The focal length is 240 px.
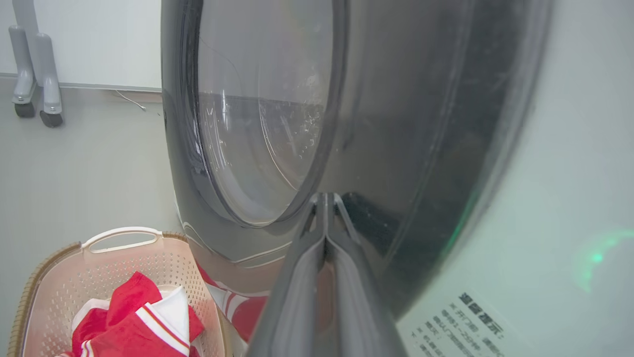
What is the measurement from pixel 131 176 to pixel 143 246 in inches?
16.18

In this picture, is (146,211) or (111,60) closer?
(146,211)

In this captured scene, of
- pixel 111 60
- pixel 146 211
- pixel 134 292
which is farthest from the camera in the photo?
pixel 111 60

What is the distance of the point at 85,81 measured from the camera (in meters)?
0.832

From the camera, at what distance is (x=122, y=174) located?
678mm

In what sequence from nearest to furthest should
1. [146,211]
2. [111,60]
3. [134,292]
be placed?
[134,292] → [146,211] → [111,60]

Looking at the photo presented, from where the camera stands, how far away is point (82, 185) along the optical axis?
0.604m

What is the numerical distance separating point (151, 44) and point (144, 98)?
0.767 ft

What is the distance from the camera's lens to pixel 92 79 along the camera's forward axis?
841 millimetres

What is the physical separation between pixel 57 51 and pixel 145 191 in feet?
2.008

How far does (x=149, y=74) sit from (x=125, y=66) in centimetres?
8.0

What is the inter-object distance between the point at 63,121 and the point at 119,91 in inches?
10.60

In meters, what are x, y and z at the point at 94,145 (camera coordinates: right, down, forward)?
(-0.695, -0.166, 0.737)

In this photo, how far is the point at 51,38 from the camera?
28.16 inches

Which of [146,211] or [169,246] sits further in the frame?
[146,211]

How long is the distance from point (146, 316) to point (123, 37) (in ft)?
3.333

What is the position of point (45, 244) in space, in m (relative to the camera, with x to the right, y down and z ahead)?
(-0.542, 0.092, 0.458)

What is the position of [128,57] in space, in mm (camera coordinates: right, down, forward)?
(-690, -515, 859)

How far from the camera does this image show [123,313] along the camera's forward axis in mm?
339

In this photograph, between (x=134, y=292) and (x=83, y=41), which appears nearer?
(x=134, y=292)

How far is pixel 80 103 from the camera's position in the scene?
0.895 meters

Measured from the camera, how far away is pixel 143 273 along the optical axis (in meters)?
0.403

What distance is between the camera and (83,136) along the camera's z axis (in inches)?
29.62
